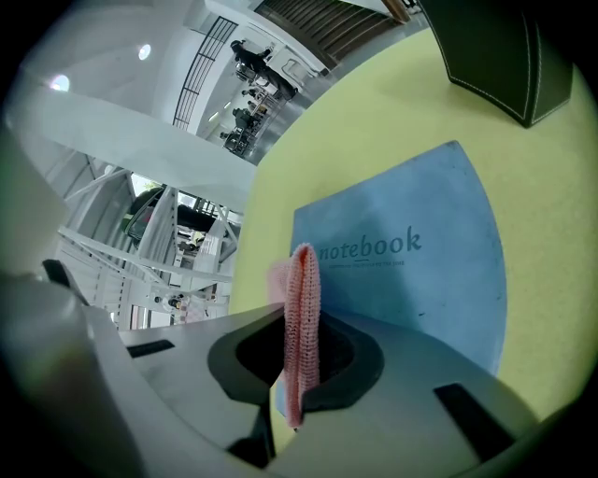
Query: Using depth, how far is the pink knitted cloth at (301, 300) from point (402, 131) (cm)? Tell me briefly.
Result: The pink knitted cloth at (301, 300) and point (402, 131) are 16.3 cm apart.
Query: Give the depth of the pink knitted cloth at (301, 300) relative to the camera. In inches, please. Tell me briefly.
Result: The pink knitted cloth at (301, 300) lies at roughly 3.7 in from the camera.
